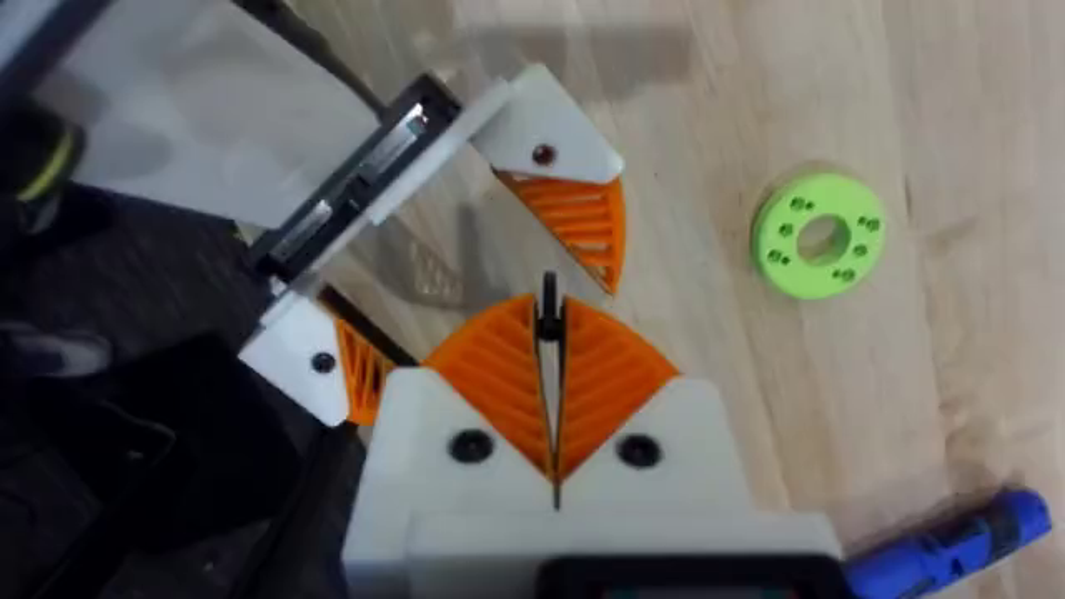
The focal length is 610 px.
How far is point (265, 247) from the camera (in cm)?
22.4
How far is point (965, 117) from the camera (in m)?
0.414
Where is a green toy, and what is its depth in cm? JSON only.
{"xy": [822, 200], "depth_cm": 41.1}
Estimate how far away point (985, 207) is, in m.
0.439
